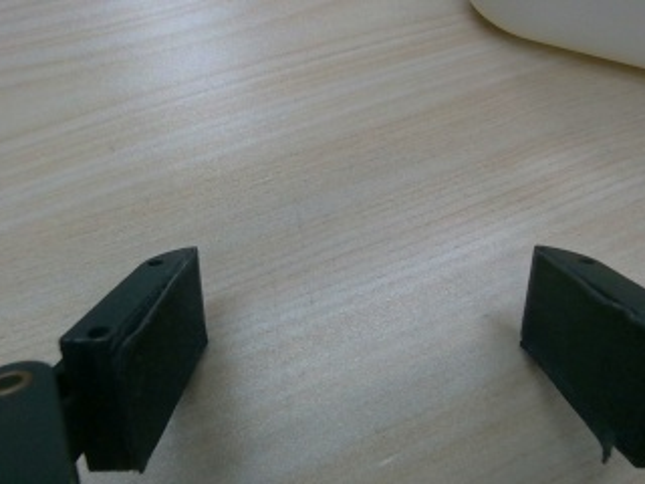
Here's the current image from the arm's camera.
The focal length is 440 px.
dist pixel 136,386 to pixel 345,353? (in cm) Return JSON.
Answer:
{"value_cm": 5.2}
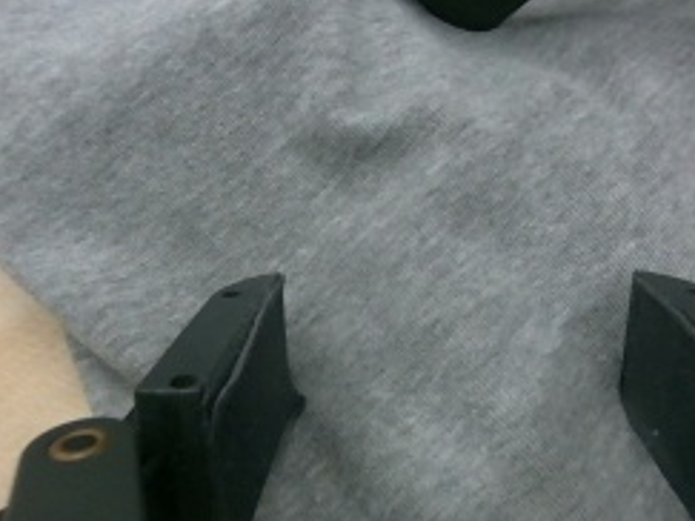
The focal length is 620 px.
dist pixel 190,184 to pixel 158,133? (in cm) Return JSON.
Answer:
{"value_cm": 1.1}
